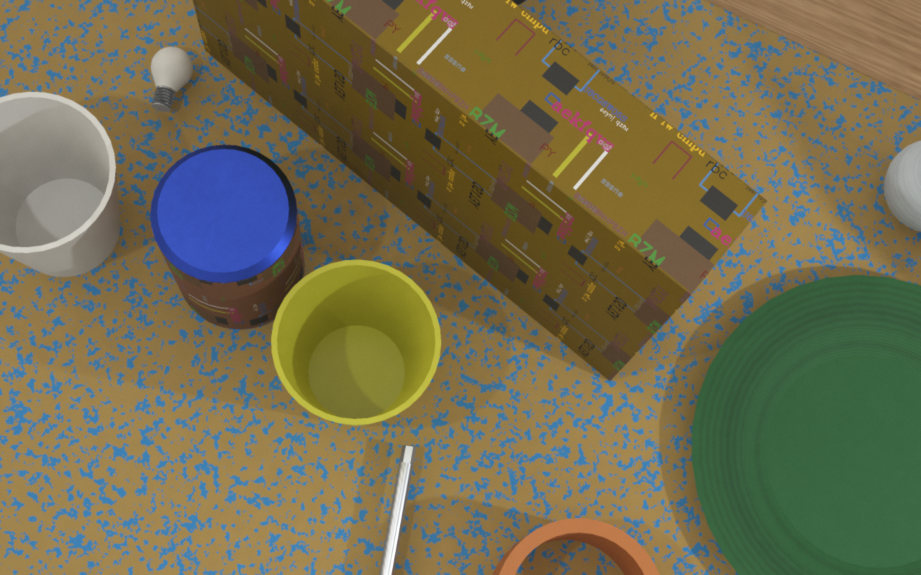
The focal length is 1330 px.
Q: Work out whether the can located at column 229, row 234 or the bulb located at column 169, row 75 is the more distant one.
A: bulb
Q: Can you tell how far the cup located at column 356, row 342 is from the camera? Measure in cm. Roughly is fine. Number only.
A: 77
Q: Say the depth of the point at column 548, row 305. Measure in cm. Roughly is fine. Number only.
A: 74
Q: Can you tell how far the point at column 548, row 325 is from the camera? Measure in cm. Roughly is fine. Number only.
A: 77
